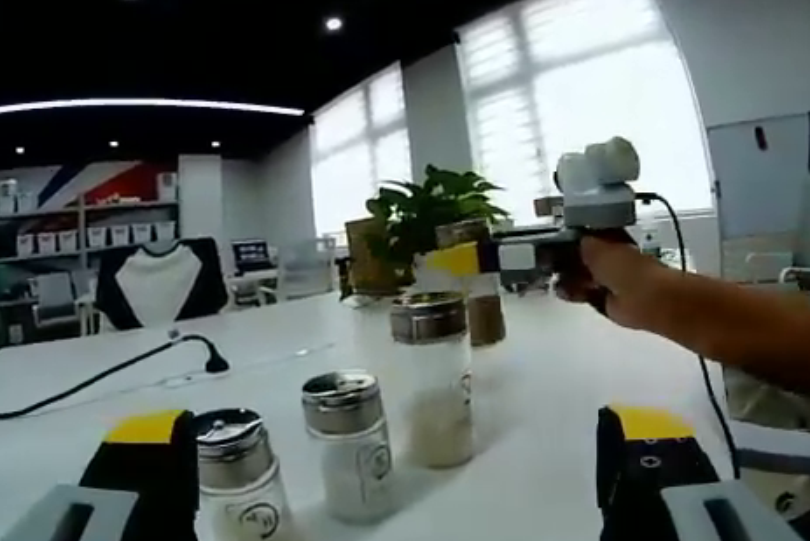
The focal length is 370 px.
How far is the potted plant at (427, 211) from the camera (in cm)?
103.1
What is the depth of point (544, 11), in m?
2.123
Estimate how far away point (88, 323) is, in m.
2.237
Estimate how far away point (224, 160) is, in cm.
500.7
